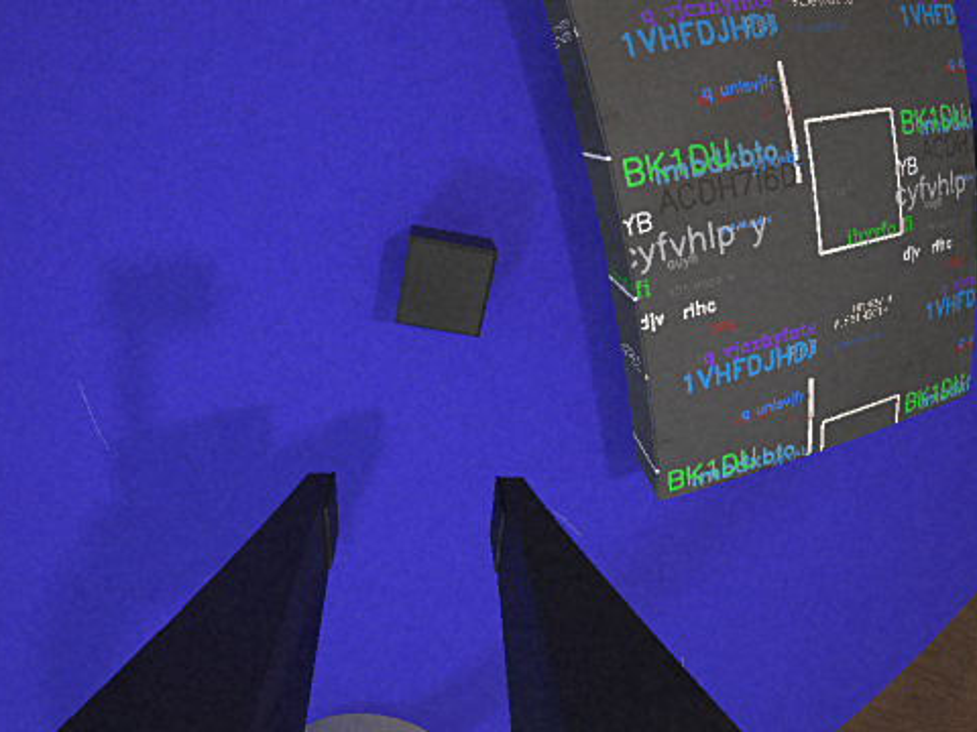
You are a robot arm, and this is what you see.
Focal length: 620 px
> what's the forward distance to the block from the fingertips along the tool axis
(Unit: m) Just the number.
0.069
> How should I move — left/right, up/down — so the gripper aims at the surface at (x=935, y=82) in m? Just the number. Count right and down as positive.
(+0.185, -0.122)
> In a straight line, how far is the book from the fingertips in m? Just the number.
0.146
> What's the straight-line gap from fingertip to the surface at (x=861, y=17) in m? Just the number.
0.210
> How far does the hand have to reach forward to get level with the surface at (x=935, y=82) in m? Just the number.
0.062
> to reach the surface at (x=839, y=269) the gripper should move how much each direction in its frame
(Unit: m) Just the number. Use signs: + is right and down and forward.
(+0.146, -0.048, +0.061)
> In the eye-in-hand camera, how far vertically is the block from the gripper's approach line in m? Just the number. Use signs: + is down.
-0.035
